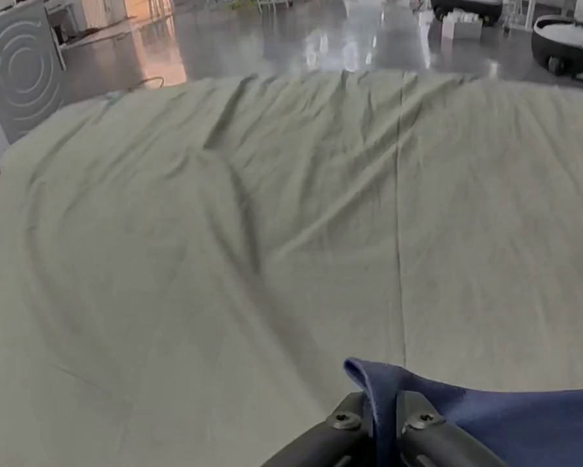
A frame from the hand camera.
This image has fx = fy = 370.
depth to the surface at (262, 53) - 2.84 meters
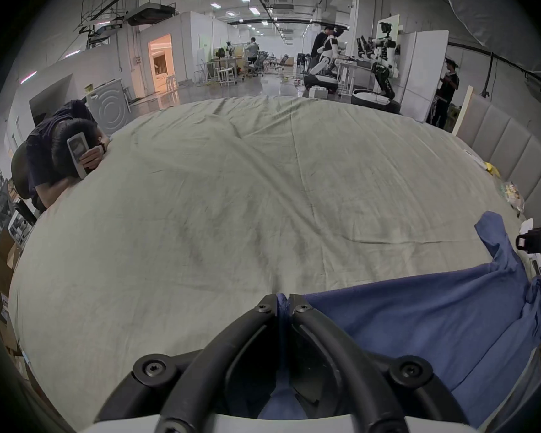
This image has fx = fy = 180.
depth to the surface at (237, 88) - 3.47 meters
